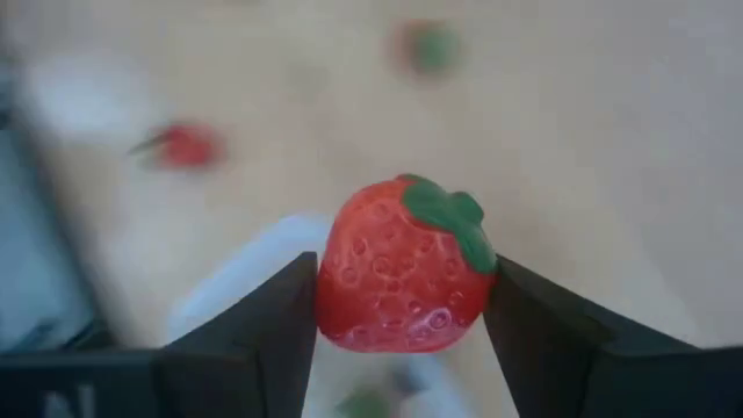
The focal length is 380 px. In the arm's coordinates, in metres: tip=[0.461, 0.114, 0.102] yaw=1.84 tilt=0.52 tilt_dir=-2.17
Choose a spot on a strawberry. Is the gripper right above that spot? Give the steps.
Strawberry: at (401, 279)
Going straight down, the gripper lands at: (411, 273)
Error right in the image ≈ 0.006 m, ignoring height (the point only appears left of the landing spot because of the viewpoint)
Error up in the image ≈ 0.003 m
Image right, in the arm's axes = (cos(yaw), sin(yaw)) = (cos(1.84), sin(1.84)) = (-0.266, 0.964)
Image up, in the arm's axes = (-sin(yaw), cos(yaw)) = (-0.964, -0.266)
Move = error right · image right + error up · image up = 0.006 · (-0.266, 0.964) + 0.003 · (-0.964, -0.266) = (-0.004, 0.005) m
Goal = tip + move = (0.461, 0.114) + (-0.004, 0.005) = (0.457, 0.119) m
Distance to move = √((-0.004)² + 0.005²) = 0.006 m
Lined up (within 0.02 m)? 0.006 < 0.02, so yes
